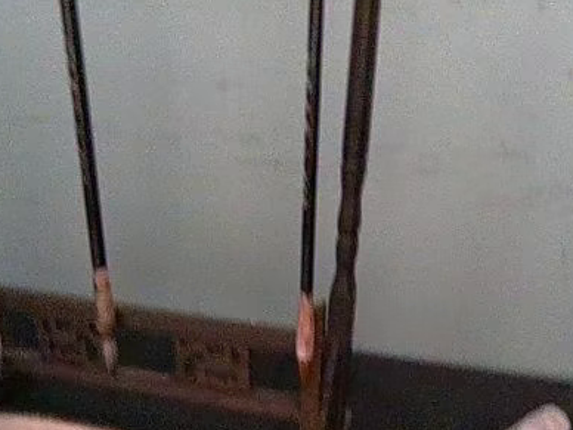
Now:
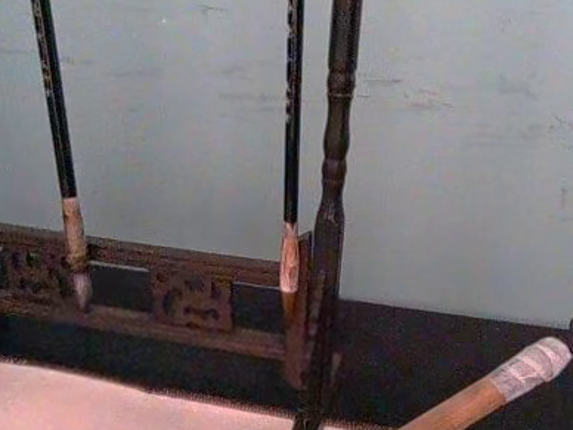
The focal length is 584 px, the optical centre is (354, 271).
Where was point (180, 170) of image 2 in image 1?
[198, 230]
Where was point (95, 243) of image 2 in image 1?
[123, 311]
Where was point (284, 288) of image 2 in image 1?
[300, 354]
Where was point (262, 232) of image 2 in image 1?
[278, 293]
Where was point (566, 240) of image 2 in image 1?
[567, 295]
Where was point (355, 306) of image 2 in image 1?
[365, 360]
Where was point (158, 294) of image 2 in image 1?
[181, 358]
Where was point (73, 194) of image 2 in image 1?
[103, 265]
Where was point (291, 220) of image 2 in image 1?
[307, 290]
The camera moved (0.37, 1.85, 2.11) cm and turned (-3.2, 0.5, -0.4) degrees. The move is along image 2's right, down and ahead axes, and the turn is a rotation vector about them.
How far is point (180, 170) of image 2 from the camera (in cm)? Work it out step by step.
Match in image 1: (198, 230)
Lens distortion: small
Without the rotation = (198, 230) rotated by (3.2, -0.5, 0.4) degrees = (192, 196)
Shift in y = 196 - 170 = 26 px
Pixels from centre = 196 - 271 = -75 px
Depth = (focal length * move down - pixels from centre * move ahead) / shift = (584 * 1.85 - (-75) * 2.11) / 26 = (1080.4 - (-158.25)) / 26 = 1238.65 / 26 = 47.6 cm
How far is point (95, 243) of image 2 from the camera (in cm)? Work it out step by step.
Match in image 1: (123, 311)
Lens distortion: small
Without the rotation = (123, 311) rotated by (3.2, -0.5, 0.4) degrees = (117, 277)
Shift in y = 277 - 243 = 34 px
Pixels from centre = 277 - 271 = 6 px
Depth = (focal length * move down - pixels from centre * move ahead) / shift = (584 * 1.85 - 6 * 2.11) / 34 = (1080.4 - 12.66) / 34 = 1067.74 / 34 = 31.4 cm
